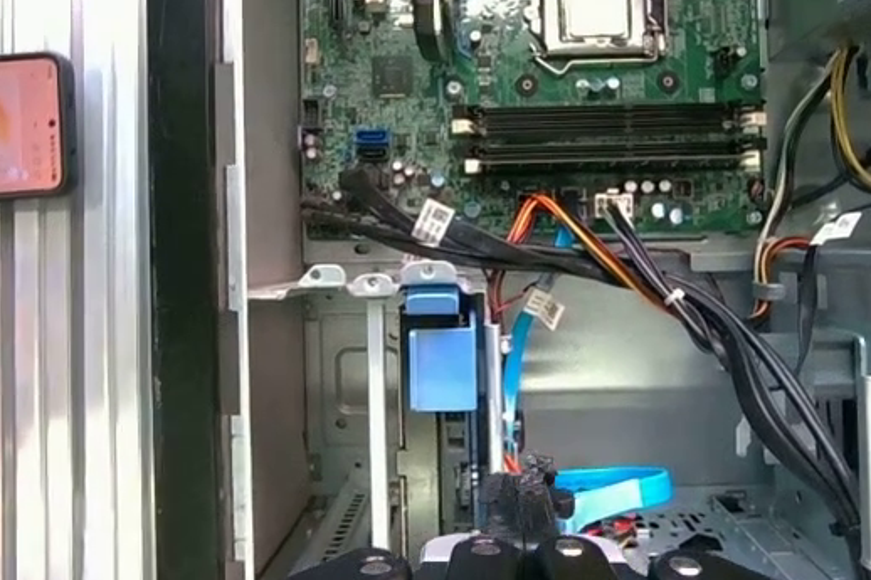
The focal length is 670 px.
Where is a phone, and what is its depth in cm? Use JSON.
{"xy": [5, 106], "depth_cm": 35.9}
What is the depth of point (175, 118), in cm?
19.6
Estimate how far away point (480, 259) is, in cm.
29.2
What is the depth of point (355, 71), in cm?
35.3
